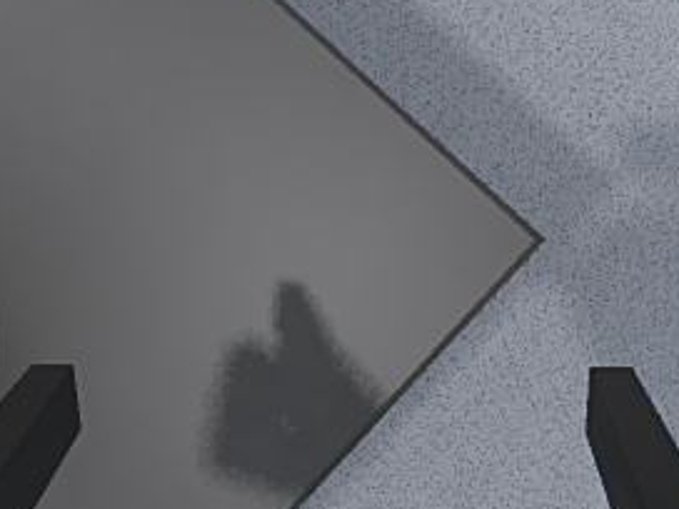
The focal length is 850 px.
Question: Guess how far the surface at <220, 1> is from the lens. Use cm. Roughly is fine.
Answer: Around 21 cm.

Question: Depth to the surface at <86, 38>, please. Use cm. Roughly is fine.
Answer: That's 21 cm.

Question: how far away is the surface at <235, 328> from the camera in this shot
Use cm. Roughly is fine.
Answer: Estimated at 21 cm.

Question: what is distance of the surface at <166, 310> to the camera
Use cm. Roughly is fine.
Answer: 21 cm from the camera.

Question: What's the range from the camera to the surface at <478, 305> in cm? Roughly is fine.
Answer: Roughly 20 cm from the viewpoint.

